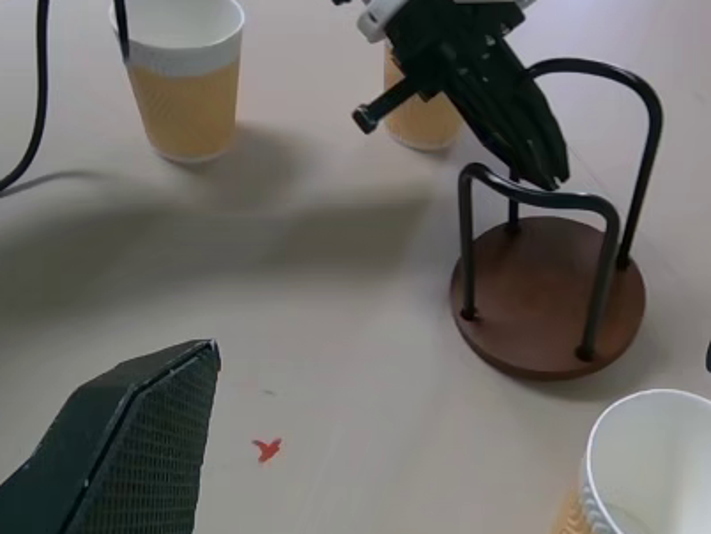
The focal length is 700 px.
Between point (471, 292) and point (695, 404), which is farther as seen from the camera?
point (471, 292)

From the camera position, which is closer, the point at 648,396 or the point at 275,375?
the point at 648,396

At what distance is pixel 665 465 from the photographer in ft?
0.891

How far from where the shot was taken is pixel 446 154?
1.549 ft

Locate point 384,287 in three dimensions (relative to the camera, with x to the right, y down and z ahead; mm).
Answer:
(17, 12, 386)

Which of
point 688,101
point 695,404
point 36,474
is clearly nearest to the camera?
point 36,474

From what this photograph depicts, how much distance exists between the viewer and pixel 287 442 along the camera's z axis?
1.039 feet

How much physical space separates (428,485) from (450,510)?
1.4cm

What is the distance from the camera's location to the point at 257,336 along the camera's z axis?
356 millimetres

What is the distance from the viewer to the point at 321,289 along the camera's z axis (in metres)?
0.382

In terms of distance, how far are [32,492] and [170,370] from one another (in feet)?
0.084

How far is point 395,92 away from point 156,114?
15.7 cm

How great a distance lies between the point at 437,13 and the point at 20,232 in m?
0.253

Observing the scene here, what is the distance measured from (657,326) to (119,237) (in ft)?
1.001

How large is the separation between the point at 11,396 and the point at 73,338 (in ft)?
0.129

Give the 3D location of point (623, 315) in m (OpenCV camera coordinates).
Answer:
(0.145, 0.026, 0.368)

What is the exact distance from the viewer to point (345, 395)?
0.337m

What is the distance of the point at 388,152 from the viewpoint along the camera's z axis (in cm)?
46.9

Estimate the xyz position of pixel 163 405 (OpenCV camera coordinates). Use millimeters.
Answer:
(-22, 16, 82)

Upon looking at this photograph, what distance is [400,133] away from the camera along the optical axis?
47.4cm

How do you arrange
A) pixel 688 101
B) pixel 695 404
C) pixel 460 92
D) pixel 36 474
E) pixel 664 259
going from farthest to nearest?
pixel 688 101 → pixel 664 259 → pixel 460 92 → pixel 695 404 → pixel 36 474

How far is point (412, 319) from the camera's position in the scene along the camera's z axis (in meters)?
0.372

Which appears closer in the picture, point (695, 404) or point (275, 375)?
point (695, 404)
